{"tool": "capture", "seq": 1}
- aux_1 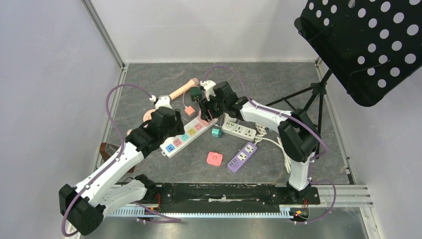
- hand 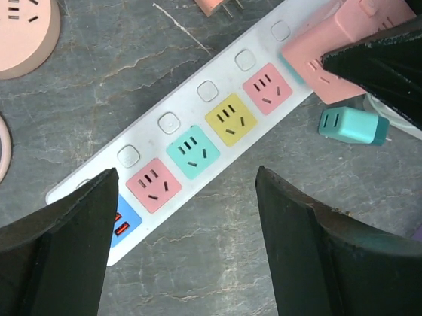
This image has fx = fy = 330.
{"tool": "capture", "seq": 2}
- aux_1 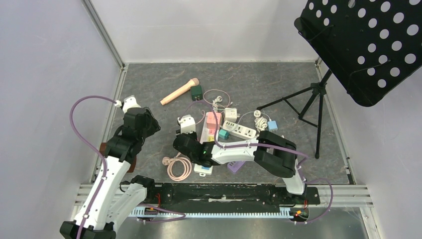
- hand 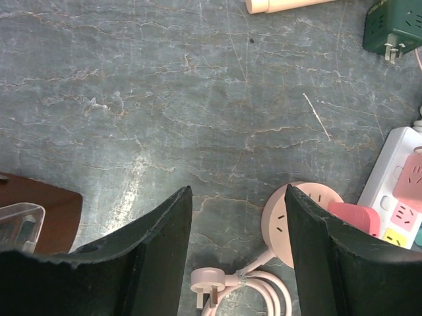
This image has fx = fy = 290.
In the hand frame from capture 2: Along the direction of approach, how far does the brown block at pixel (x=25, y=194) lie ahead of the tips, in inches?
2.0
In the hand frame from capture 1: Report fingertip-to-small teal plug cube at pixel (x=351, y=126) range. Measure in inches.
7.6
